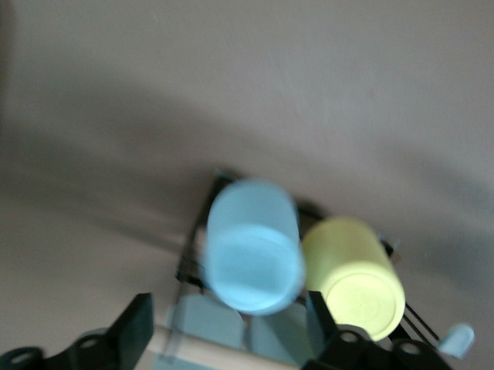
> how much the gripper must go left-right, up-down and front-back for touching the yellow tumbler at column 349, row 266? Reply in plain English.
To bring the fingertips to the yellow tumbler at column 349, row 266, the gripper must move 3.1 inches to the right, 0.2 inches up and 1.7 inches forward.
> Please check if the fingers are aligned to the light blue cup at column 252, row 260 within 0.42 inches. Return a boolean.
False
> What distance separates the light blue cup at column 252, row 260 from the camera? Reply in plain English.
Measured from the camera, the light blue cup at column 252, row 260 is 6.8 inches away.
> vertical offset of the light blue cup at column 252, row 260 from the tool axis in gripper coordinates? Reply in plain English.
The gripper's vertical error to the light blue cup at column 252, row 260, expressed in its own frame, is 0.8 inches up.
